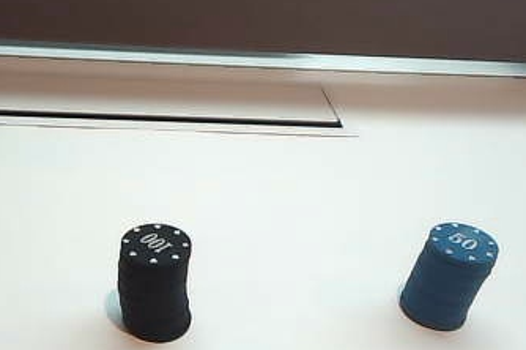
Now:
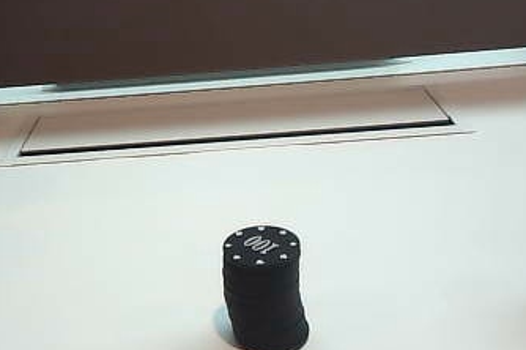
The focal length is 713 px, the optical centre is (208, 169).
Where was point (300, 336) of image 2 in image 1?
[182, 325]
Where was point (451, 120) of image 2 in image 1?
[339, 122]
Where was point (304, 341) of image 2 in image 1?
[186, 330]
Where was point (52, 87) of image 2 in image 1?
out of view
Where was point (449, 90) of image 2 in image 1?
[342, 91]
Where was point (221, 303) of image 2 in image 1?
[113, 289]
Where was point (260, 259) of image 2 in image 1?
[154, 257]
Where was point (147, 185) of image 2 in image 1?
[51, 158]
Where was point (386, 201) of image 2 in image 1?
[273, 198]
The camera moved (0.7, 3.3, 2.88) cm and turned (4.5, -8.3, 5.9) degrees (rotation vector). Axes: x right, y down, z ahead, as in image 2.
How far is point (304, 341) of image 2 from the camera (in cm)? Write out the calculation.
Same point in image 1: (186, 330)
Lens distortion: small
With the camera's turn undone = (186, 330) rotated by (-4.5, 8.3, -5.9) degrees = (310, 388)
Disparity in y = 388 − 341 = 47 px
Pixels from centre = 388 − 169 = 219 px
Depth = (focal length × move down − pixels from centre × move ahead) ÷ disparity = (713 × 3.3 − 219 × 2.88) ÷ 47 = (2352.9 − 630.72) ÷ 47 = 1722.18 ÷ 47 = 36.6 cm
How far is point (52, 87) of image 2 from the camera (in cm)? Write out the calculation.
Same point in image 1: out of view, so can't triangulate
Estimated depth ≈ 73.5 cm
